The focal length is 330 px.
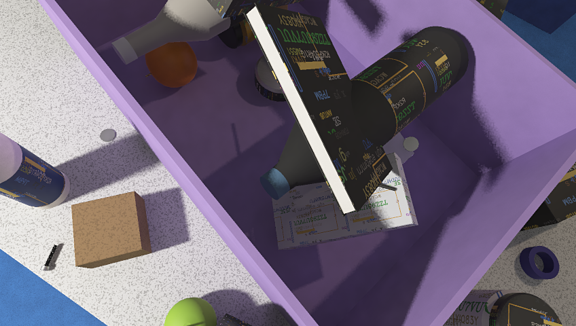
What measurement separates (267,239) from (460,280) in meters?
0.268

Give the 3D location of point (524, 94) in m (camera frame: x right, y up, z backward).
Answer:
(0.301, 0.088, -0.425)

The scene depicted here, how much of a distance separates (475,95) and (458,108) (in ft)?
0.125

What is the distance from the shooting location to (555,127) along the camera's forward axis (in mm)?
421

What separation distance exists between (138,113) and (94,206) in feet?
0.664

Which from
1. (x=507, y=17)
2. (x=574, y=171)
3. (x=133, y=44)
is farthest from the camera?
(x=507, y=17)

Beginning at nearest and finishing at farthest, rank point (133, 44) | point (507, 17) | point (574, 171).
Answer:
1. point (133, 44)
2. point (574, 171)
3. point (507, 17)

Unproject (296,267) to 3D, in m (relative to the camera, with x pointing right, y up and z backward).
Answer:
(0.012, -0.151, -0.481)

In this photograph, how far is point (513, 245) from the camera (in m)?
0.537

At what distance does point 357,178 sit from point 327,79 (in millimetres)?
103

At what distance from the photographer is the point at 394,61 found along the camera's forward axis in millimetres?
398

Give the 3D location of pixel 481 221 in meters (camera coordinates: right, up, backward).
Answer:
(0.218, -0.066, -0.377)

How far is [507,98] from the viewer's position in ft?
1.468

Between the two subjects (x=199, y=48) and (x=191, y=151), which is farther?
(x=199, y=48)

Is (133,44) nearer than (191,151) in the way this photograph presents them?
Yes

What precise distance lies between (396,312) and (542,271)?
34.5 centimetres

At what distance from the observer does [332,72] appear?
0.347 m

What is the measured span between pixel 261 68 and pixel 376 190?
283 mm

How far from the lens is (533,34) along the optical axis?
1823mm

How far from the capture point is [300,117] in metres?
0.280

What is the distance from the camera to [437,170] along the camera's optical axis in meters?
0.565

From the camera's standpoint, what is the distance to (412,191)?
54.6cm

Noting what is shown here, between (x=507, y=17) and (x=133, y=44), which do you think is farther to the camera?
(x=507, y=17)
